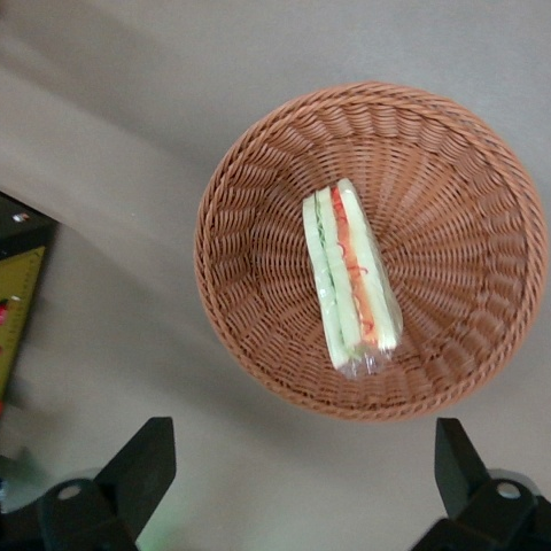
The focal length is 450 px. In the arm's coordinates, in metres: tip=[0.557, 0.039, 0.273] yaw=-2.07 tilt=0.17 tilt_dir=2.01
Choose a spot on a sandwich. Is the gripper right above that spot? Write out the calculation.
Sandwich: at (351, 281)
Where the gripper would land: (348, 280)
Error right in the image ≈ 0.002 m
Error up in the image ≈ -0.001 m
Image right, in the arm's axes = (cos(yaw), sin(yaw)) = (cos(-2.07), sin(-2.07)) = (-0.479, -0.878)
Image up, in the arm's axes = (-sin(yaw), cos(yaw)) = (0.878, -0.479)
Move = error right * image right + error up * image up = 0.002 * (-0.479, -0.878) + (-0.001) * (0.878, -0.479) = (-0.002, -0.001) m
New position = tip + move = (0.557, 0.039) + (-0.002, -0.001) = (0.555, 0.038) m
Distance to move = sqrt((-0.002)^2 + (-0.001)^2) = 0.002 m
Lined up (within 0.02 m)? 0.002 < 0.02, so yes
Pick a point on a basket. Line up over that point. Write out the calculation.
Basket: at (476, 208)
Where the gripper would land: (348, 280)
Error right in the image ≈ 0.106 m
Error up in the image ≈ 0.041 m
Image right, in the arm's axes = (cos(yaw), sin(yaw)) = (cos(-2.07), sin(-2.07)) = (-0.479, -0.878)
Image up, in the arm's axes = (-sin(yaw), cos(yaw)) = (0.878, -0.479)
Move = error right * image right + error up * image up = 0.106 * (-0.479, -0.878) + 0.041 * (0.878, -0.479) = (-0.015, -0.113) m
New position = tip + move = (0.557, 0.039) + (-0.015, -0.113) = (0.542, -0.074) m
Distance to move = sqrt((-0.015)^2 + (-0.113)^2) = 0.114 m
Lined up already (within 0.02 m)? 0.114 >= 0.02, so no
